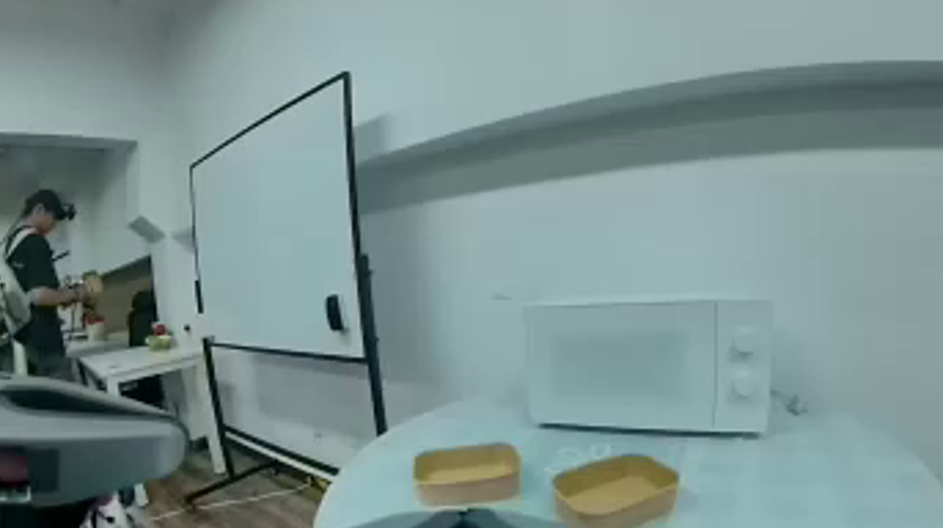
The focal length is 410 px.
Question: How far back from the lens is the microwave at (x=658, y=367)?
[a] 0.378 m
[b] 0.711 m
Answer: b

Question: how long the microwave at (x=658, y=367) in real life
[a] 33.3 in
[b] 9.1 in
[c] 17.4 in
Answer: c

